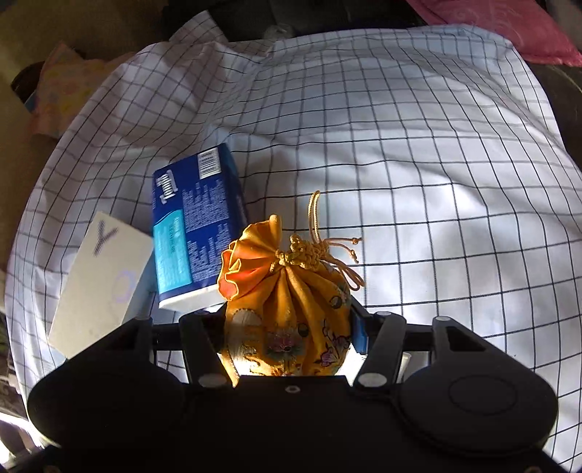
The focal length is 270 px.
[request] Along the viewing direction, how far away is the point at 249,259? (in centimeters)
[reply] 11.5 centimeters.
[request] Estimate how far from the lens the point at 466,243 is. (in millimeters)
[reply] 232 millimeters.
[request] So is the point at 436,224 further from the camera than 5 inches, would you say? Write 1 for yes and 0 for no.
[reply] 1
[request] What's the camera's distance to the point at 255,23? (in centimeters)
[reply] 71.7 centimeters.
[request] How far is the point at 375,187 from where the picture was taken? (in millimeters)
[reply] 280 millimeters.
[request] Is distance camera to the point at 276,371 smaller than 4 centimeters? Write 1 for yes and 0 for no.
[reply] 0
